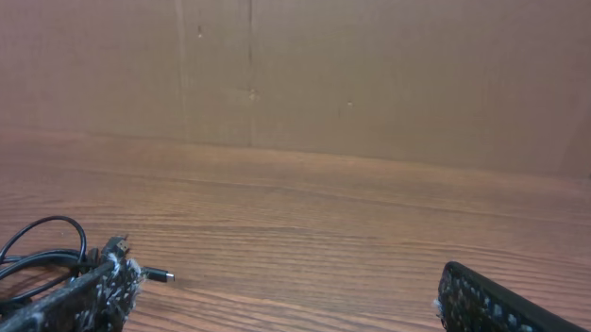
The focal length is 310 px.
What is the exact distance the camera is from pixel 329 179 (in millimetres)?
533

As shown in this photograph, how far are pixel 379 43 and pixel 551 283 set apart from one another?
42.5cm

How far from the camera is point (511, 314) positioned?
66 mm

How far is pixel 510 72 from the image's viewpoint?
0.54 meters

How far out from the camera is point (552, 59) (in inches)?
20.42

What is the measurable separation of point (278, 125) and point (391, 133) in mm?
225

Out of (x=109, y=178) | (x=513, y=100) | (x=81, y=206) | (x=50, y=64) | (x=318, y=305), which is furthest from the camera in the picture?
(x=50, y=64)

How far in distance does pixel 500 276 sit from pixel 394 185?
21.1 centimetres

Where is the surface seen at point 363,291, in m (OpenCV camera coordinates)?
(0.070, 0.130, 0.318)

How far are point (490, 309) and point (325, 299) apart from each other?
0.26 meters

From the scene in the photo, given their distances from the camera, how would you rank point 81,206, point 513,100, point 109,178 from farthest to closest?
point 513,100, point 109,178, point 81,206

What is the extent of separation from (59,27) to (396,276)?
0.76 meters

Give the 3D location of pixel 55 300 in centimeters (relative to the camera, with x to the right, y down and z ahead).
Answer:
(-5.2, 2.9, 6.6)

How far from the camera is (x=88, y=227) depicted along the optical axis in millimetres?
391

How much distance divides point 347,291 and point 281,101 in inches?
15.68

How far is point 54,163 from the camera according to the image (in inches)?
21.56

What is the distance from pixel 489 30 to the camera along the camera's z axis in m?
0.51

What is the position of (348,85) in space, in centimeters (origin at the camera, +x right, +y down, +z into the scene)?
(10.1, -15.3, 57.9)

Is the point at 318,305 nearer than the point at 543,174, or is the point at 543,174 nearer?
the point at 318,305

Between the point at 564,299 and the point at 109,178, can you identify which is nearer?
the point at 564,299

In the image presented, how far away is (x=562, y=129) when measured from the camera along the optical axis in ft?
1.85

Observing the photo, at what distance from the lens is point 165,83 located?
0.62 m

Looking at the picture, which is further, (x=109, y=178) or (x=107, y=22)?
(x=107, y=22)
